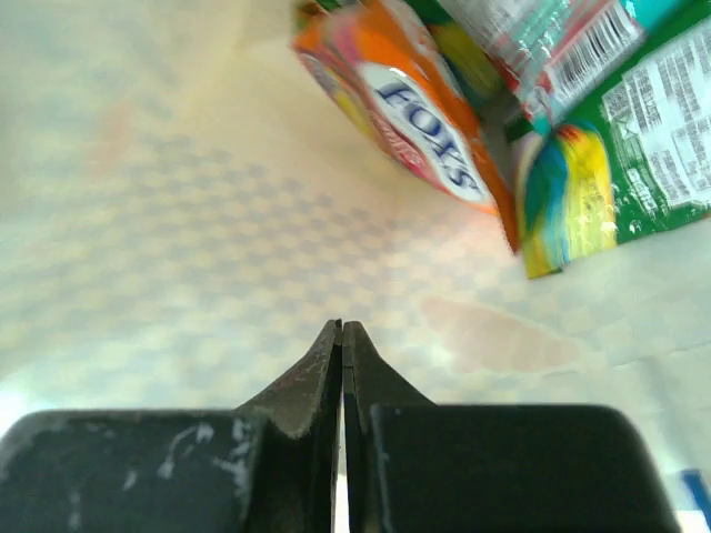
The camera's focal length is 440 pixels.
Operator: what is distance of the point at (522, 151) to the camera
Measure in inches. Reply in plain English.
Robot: The point at (522, 151) has a depth from the camera of 8.4 inches.
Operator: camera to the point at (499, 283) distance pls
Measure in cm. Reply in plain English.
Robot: The range from the camera to the point at (499, 283) is 23.0 centimetres.
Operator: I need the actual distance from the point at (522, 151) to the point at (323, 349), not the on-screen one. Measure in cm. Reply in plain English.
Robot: The point at (323, 349) lies at a distance from the point at (522, 151) of about 15.6 centimetres.
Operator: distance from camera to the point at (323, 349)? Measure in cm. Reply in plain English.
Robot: The distance from the camera to the point at (323, 349) is 11.4 centimetres.
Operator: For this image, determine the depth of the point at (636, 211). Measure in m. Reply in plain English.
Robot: Along the camera's viewing axis, the point at (636, 211) is 0.165 metres out.
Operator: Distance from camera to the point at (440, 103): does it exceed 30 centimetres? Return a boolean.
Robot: False
